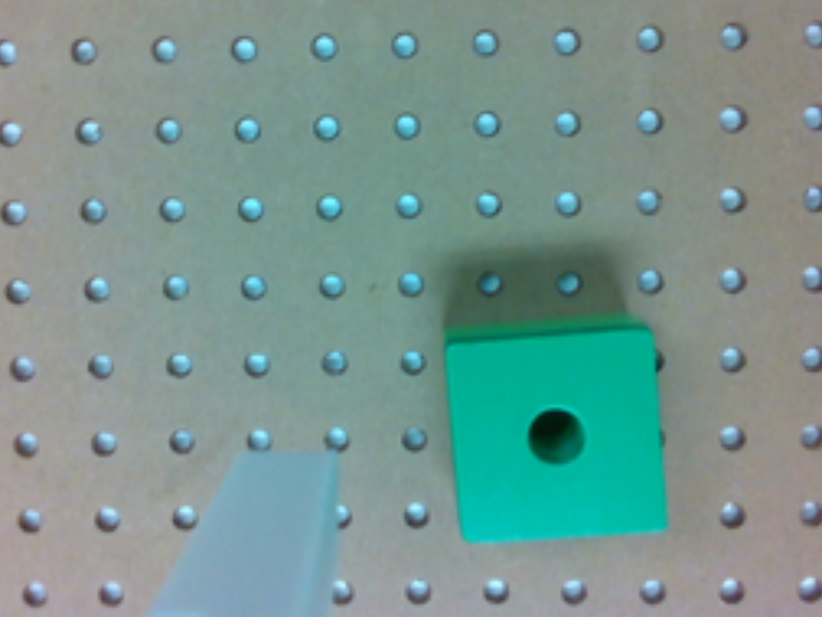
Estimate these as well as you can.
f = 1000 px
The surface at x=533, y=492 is 31 millimetres above the table.
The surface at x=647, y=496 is 31 millimetres above the table.
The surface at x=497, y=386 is 32 millimetres above the table.
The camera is 317 millimetres above the table.
